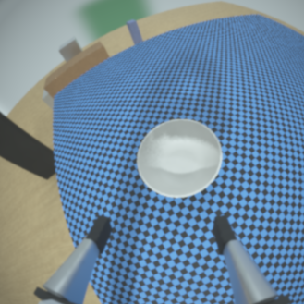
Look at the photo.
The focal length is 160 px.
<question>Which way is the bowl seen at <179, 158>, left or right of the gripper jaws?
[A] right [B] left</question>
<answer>[A] right</answer>
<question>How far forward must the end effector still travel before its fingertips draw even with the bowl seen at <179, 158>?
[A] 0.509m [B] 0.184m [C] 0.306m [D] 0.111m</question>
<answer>[B] 0.184m</answer>
